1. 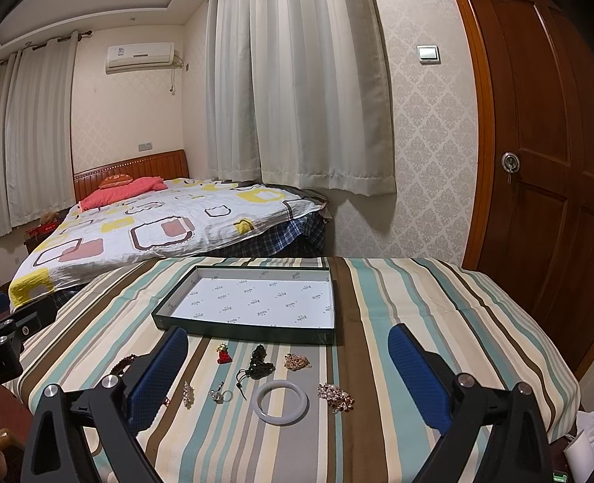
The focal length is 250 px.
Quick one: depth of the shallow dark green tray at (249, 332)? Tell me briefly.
Around 14.5 inches.
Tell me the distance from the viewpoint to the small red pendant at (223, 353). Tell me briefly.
Around 13.3 inches.
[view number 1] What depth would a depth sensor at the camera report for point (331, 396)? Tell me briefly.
10.6 inches or so.
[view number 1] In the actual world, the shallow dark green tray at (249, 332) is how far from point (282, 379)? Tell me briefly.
Around 3.9 inches, point to point.
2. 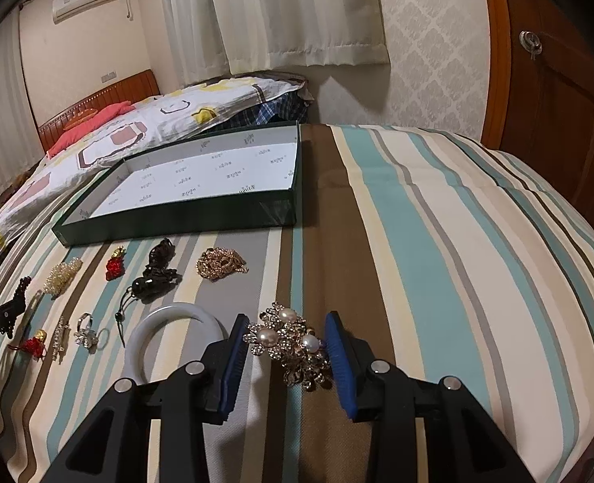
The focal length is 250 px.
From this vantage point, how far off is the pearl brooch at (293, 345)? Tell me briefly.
Looks like 4.5 inches.
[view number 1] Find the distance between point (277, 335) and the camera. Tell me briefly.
Approximately 14.4 inches.
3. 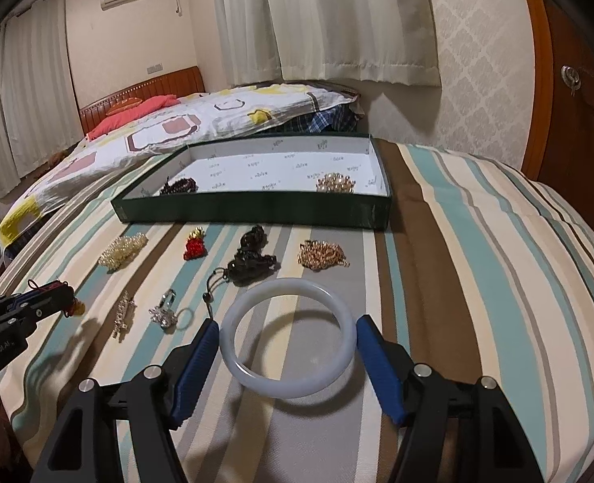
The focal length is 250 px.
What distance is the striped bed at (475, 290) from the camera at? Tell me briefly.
5.9 inches from the camera.
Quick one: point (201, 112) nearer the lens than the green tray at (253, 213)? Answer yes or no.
No
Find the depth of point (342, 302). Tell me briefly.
Close to 5.0 inches.
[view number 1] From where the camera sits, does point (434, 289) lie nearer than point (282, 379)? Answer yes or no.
No
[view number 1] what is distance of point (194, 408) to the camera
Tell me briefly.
9.6 inches.
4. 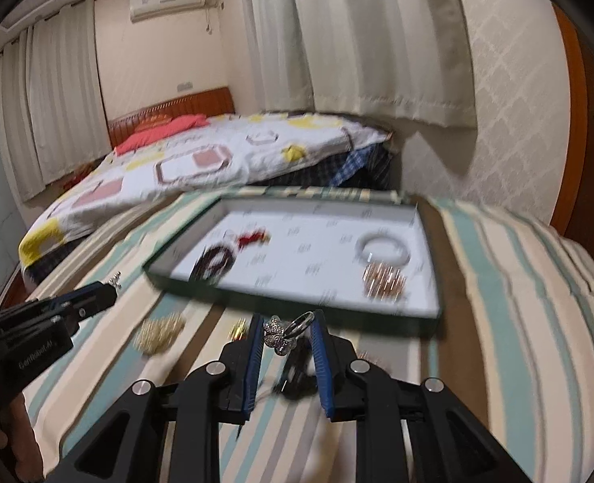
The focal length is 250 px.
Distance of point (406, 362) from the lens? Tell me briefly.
6.9 inches, roughly.
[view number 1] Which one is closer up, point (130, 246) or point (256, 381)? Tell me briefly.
Point (256, 381), I think.
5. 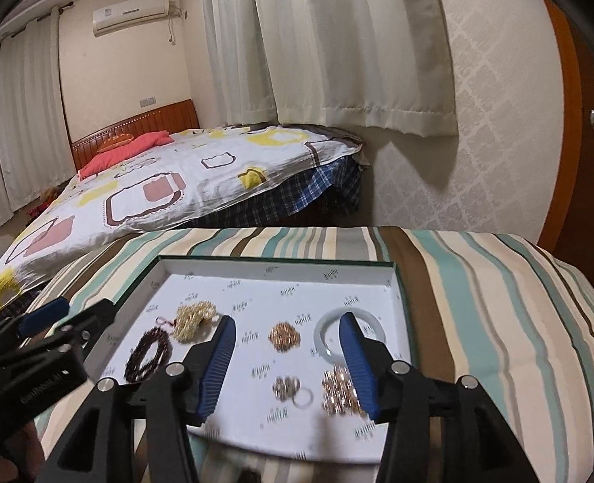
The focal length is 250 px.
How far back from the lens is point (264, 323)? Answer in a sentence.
Point (264, 323) sits about 10.0 inches away.
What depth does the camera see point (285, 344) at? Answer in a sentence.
Its depth is about 8.9 inches.
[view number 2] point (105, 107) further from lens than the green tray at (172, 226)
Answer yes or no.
Yes
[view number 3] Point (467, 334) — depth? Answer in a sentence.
I'd say 4.9 inches.
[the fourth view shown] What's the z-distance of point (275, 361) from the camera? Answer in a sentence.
Its depth is about 7.5 inches.
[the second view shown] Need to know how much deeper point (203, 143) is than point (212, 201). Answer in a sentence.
I'd say 6.6 inches.
